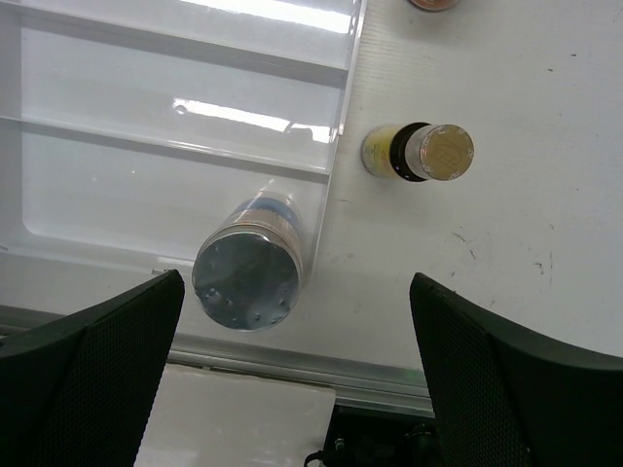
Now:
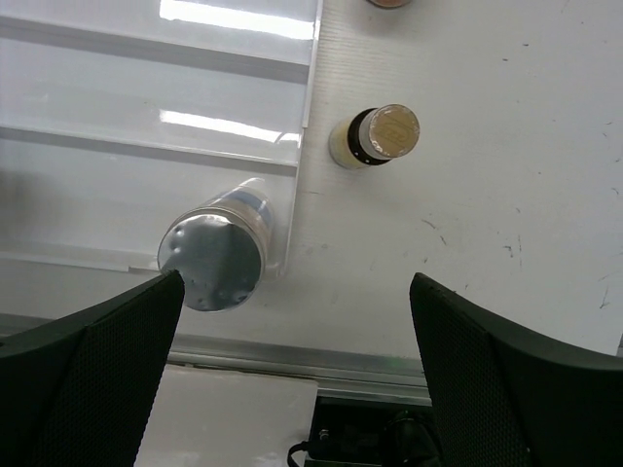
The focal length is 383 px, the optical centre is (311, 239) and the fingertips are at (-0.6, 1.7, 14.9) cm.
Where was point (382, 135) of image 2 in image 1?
[434, 157]
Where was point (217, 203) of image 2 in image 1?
[249, 216]
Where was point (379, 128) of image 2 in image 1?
[431, 149]
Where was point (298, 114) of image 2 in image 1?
[331, 119]
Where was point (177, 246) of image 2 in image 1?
[213, 263]
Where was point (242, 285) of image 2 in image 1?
[279, 306]
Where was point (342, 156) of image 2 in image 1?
[378, 167]
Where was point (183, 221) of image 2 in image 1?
[219, 237]
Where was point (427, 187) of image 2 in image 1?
[460, 199]
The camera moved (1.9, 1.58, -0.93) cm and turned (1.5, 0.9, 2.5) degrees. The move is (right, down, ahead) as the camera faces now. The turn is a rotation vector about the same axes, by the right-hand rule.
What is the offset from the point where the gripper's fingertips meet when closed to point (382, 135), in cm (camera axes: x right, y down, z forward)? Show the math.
Same point in image 1: (434, 157)
Lens distortion: small
Without the rotation = (434, 157) rotated by (-1.5, -0.9, -2.5) degrees = (423, 163)
Parallax in x = 423 - 382 = 41 px
Pixels from centre = 423 - 311 = 112 px
Depth = (focal length · move right - pixels from centre · move ahead) / parallax = (383 · 1.9 - 112 · (-0.93)) / 41 = (727.7 - (-104.16)) / 41 = 831.86 / 41 = 20.3 cm
Right of the camera = (x - centre x) · depth / focal length = (382 - 311) · 20.3 / 383 = 3.8 cm
Down from the camera = (y - centre y) · depth / focal length = (135 - 239) · 20.3 / 383 = -5.5 cm
From the fingertips = (right, down, depth) - fingertips = (3.8, -5.5, 20.3) - (-0.6, 1.7, 14.9) = (4.4, -7.2, 5.4) cm
Is that point where the fingertips would close? no
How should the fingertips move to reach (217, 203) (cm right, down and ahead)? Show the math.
Same point in image 1: (249, 216)
Lens distortion: small
Without the rotation = (249, 216) rotated by (-1.5, -0.9, -2.5) degrees = (242, 229)
Parallax in y = 229 - 203 = 26 px
Pixels from centre = 229 - 239 = -10 px
Depth = (focal length · move down - pixels from centre · move ahead) / parallax = (383 · 1.58 - (-10) · (-0.93)) / 26 = (605.14 - 9.3) / 26 = 595.84 / 26 = 22.9 cm
Right of the camera = (x - centre x) · depth / focal length = (217 - 311) · 22.9 / 383 = -5.6 cm
Down from the camera = (y - centre y) · depth / focal length = (203 - 239) · 22.9 / 383 = -2.2 cm
From the fingertips = (right, down, depth) - fingertips = (-5.6, -2.2, 22.9) - (-0.6, 1.7, 14.9) = (-5.0, -3.9, 8.0) cm
Is that point where the fingertips would close? no
